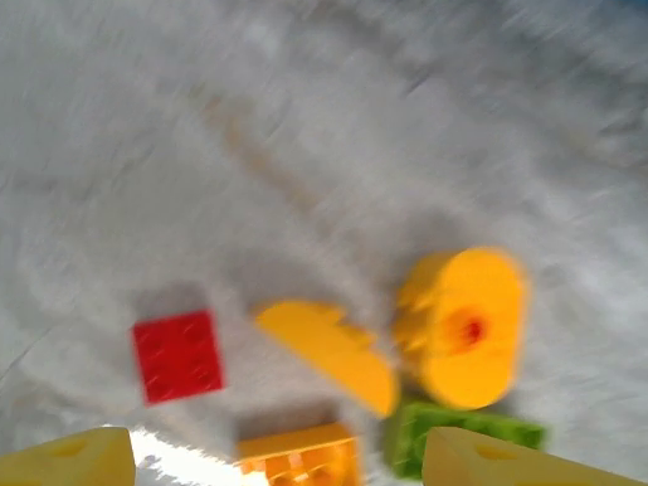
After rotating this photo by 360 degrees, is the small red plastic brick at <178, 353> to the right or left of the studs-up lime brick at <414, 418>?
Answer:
Left
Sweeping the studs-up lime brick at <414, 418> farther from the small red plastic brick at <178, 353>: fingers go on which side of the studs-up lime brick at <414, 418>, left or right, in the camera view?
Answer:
Left
